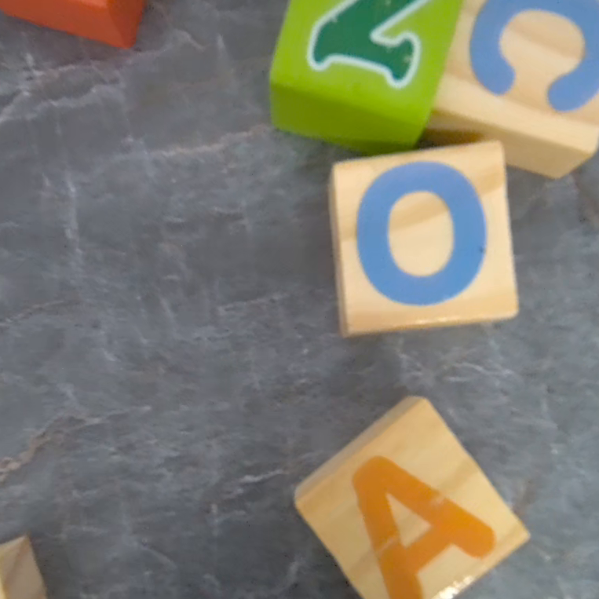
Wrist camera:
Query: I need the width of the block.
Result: 0.030 meters.
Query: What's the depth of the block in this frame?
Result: 0.093 meters.
